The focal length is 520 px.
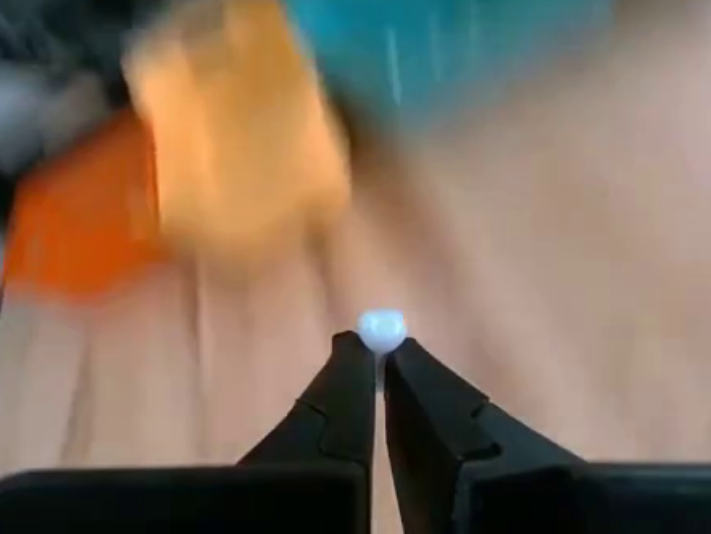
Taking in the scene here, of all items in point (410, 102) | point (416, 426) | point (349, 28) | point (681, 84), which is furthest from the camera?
point (349, 28)

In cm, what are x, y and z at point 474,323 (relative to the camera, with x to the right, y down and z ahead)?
(6.0, 2.9, 26.7)

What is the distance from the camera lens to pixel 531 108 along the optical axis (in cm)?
32.2

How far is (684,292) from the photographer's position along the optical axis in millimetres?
233

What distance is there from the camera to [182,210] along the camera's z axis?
1.006ft

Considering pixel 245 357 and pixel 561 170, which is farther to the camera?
pixel 245 357

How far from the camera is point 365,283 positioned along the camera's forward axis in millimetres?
310

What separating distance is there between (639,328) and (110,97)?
0.557m

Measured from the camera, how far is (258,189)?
1.026ft

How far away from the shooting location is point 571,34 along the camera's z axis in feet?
1.106

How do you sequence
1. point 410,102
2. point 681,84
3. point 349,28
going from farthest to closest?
point 349,28 → point 410,102 → point 681,84

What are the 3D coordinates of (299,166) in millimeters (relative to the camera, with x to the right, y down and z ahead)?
(-34, -59, 311)

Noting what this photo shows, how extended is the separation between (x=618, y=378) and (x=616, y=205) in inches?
3.55

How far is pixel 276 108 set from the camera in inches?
17.13

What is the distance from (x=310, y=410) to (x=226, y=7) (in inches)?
16.68

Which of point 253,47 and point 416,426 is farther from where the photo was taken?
point 253,47

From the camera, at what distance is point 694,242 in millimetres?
242

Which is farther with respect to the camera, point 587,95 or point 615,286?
point 587,95

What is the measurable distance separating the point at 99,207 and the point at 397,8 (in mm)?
309

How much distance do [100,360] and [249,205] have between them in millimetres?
172

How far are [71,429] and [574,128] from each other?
1.241 feet

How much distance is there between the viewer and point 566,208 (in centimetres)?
27.8

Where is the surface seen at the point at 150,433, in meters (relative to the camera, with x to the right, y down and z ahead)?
(-0.128, 0.104, 0.322)
